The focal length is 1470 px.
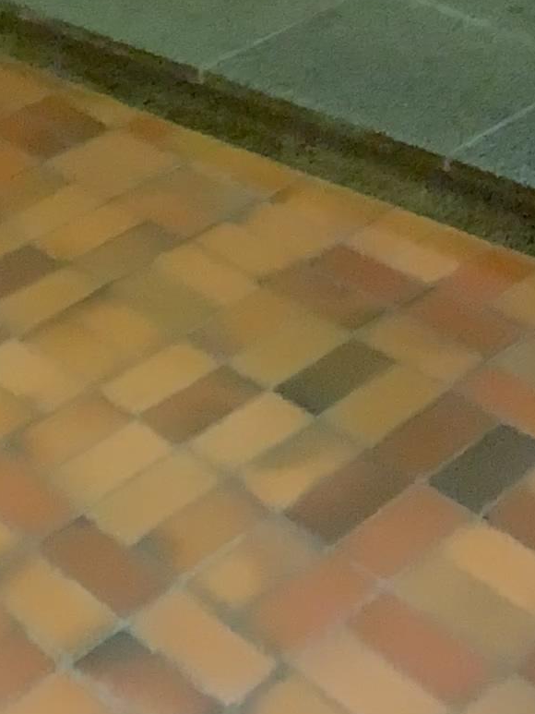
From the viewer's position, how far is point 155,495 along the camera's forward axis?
217 cm

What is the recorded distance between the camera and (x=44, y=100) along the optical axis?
3110mm

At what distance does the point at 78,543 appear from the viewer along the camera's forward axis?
2088mm

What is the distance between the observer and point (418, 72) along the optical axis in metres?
2.91

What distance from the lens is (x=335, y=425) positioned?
7.58 ft

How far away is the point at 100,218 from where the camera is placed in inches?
109

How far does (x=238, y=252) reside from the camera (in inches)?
106

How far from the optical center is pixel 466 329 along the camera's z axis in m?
2.52

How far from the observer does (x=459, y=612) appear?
2008 mm
